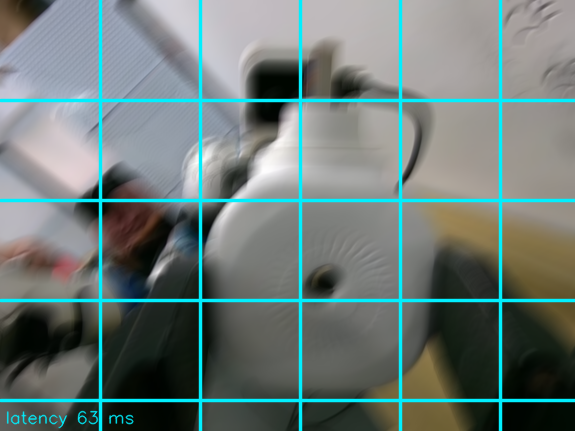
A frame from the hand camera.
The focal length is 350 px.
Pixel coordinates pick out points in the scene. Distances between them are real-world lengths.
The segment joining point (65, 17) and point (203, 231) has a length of 1026mm.
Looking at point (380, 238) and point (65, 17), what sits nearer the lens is point (380, 238).
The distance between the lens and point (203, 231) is 354mm.
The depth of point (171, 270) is 81mm.
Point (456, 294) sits 79mm from the camera.
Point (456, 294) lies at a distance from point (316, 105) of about 56mm.
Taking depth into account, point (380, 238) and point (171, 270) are 49mm apart.
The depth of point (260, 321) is 86mm.
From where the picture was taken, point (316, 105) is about 89mm away.
